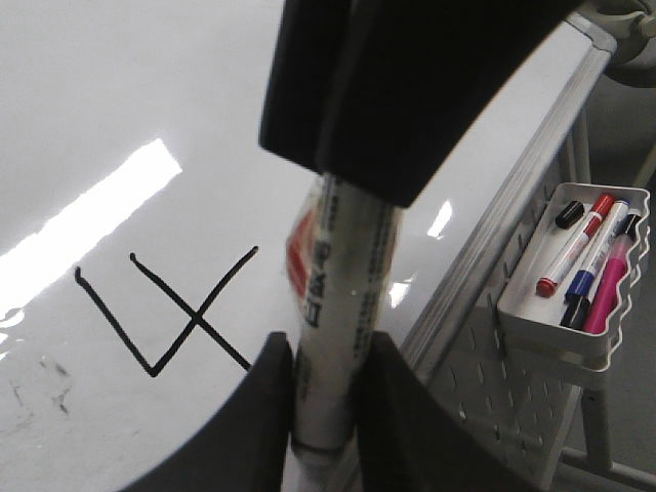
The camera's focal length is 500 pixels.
please estimate depth for the marker at (333,297)
[A] 304 mm
[B] 96 mm
[C] 54 mm
[D] 171 mm
=> [B] 96 mm
I'd like the distance from the camera to the spot at pixel (422,477).
[A] 65 mm
[B] 109 mm
=> [A] 65 mm
What's the depth of the white tray at (559,329) in this frame?
[A] 421 mm
[B] 206 mm
=> [A] 421 mm
How far from the camera would you say the spot at pixel (72,385) is?
[A] 194 mm
[B] 51 mm
[C] 26 mm
[D] 99 mm
=> [A] 194 mm
Measure the straight-line distance from the marker at (333,297) to the spot at pixel (145,268).
[A] 98 mm
[B] 152 mm
=> [B] 152 mm
From the camera's viewpoint, is the spot at pixel (145,268) closer in than the spot at pixel (558,79)?
[A] No
[B] Yes
=> [B] Yes
how far behind the spot at pixel (311,238), depth-wise, is the spot at pixel (146,153)?
[A] 235 mm
[B] 149 mm
=> [B] 149 mm
In this picture, how far from the camera is the spot at pixel (282,145)?
[A] 703 mm
[B] 104 mm
[C] 372 mm
[D] 197 mm
=> [B] 104 mm
